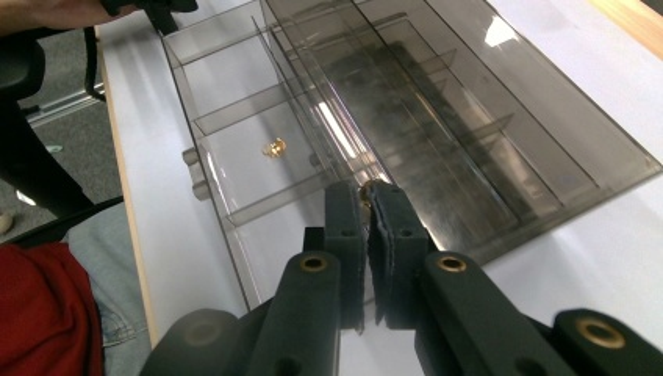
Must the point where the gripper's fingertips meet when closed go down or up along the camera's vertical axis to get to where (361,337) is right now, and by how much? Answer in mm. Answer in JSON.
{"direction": "down", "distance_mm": 95}

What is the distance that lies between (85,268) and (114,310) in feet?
0.20

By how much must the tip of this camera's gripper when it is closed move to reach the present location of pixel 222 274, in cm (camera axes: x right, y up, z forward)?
(-9.0, -5.9, 14.2)

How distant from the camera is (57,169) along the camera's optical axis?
18.50 inches

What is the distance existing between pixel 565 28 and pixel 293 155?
314mm

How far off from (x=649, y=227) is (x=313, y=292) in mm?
307

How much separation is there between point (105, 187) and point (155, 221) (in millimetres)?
959

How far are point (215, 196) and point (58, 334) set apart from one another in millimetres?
256

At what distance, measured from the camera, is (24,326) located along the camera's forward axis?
0.30 metres

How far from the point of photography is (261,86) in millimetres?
331

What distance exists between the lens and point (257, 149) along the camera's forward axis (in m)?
0.30

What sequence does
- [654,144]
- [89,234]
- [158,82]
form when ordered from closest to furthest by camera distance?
[654,144], [158,82], [89,234]

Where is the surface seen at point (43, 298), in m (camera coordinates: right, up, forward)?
(-0.278, -0.107, 0.326)

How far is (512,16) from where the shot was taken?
36.3 centimetres

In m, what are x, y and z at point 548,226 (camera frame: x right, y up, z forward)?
(0.101, -0.018, 0.157)

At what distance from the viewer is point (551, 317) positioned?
0.23 m

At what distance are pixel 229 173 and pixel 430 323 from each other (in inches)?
9.81

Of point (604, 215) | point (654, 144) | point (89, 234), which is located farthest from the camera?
point (89, 234)

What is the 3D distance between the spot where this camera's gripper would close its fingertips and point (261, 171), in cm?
18.9

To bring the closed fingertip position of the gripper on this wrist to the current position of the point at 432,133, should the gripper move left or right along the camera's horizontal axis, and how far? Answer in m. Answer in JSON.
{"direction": "right", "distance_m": 0.048}

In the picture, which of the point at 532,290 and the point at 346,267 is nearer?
the point at 346,267

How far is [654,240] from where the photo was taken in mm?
248

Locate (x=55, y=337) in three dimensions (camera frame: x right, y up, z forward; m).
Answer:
(-0.251, -0.136, 0.307)

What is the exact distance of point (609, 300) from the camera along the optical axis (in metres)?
0.23

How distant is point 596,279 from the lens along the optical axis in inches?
9.38

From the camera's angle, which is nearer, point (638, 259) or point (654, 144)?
point (638, 259)

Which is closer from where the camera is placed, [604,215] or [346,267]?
[346,267]
